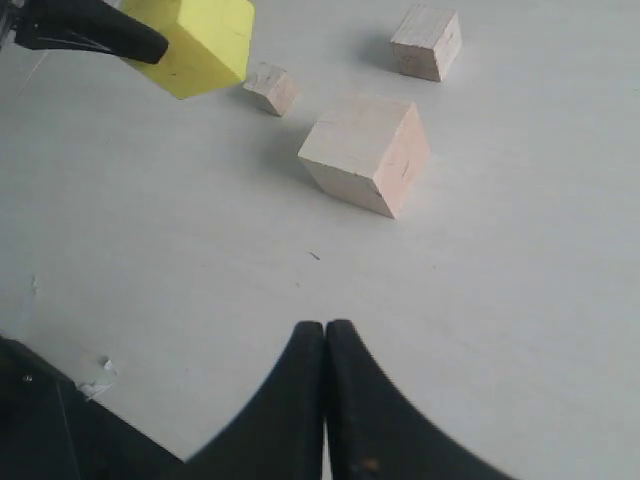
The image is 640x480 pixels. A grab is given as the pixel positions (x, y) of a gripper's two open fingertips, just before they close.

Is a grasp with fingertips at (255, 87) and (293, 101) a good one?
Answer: Yes

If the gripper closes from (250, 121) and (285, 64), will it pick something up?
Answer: Yes

